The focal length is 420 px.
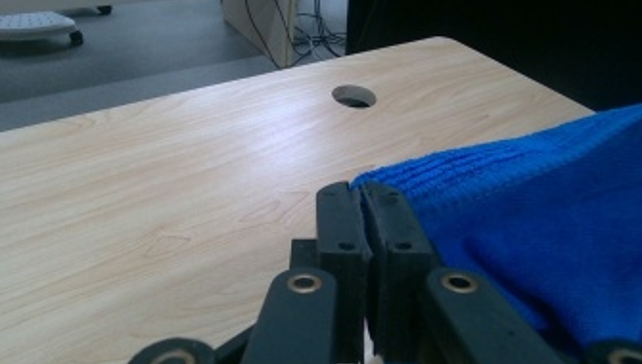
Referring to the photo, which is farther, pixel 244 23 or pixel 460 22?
pixel 244 23

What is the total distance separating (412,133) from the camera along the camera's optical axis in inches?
16.48

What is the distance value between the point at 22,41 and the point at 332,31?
131.8 centimetres

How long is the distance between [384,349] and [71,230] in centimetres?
26.5

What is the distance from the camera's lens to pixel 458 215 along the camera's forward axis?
0.164 meters

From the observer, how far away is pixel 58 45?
1.661m

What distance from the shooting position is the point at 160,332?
9.12 inches

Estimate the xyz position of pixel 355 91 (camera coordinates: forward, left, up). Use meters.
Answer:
(0.471, -0.038, 0.102)

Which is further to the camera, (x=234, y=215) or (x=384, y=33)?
(x=384, y=33)

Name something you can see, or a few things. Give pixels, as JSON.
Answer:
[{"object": "blue cloth", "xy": [581, 232]}]

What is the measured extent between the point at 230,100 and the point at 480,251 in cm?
31.5

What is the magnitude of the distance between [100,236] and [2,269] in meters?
0.057

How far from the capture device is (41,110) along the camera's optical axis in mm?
1334

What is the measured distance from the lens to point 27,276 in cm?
24.8

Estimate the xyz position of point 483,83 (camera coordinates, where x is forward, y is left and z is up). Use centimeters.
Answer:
(52.2, -20.2, 12.2)

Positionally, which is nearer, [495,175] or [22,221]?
[495,175]

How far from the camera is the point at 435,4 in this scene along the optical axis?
1.460 m

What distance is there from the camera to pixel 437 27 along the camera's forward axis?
1490 mm
